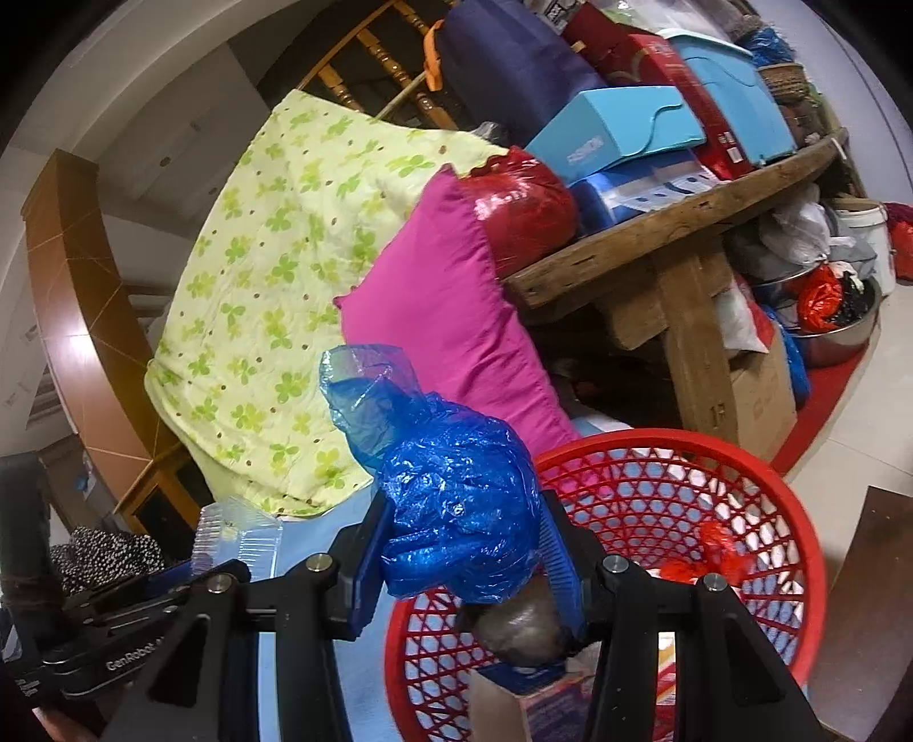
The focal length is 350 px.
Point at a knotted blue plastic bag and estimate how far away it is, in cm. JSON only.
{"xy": [457, 475], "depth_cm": 10.7}
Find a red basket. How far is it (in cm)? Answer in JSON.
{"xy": [642, 488], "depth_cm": 23.9}
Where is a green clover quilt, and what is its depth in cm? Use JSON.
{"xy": [328, 181], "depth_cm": 75.1}
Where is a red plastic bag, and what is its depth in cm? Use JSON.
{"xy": [524, 209], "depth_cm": 36.1}
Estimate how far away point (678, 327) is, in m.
0.411
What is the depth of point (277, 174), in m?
0.941
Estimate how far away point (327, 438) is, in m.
1.026
